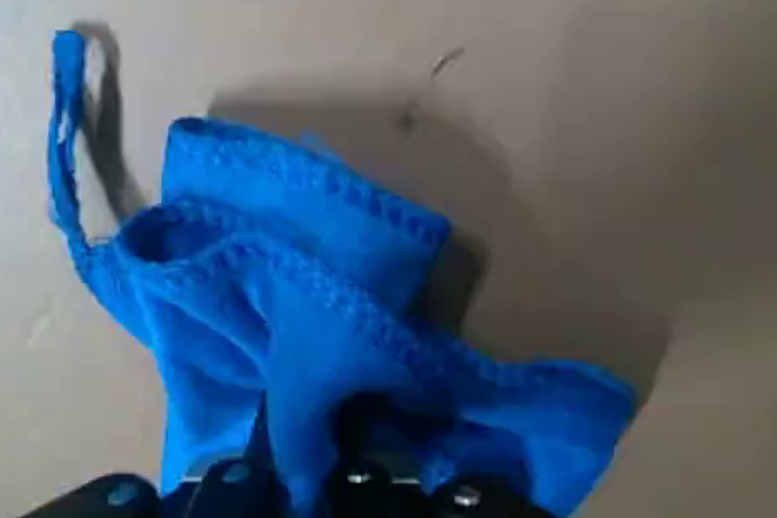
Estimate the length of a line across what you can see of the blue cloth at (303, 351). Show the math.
Physical span ~ 13.3 cm
Edges: (66, 234), (588, 492)
Span in pixels = sqrt((588 - 66)**2 + (492 - 234)**2) = 582 px
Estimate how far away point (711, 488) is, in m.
0.175
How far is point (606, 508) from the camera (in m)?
0.180
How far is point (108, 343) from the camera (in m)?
0.161
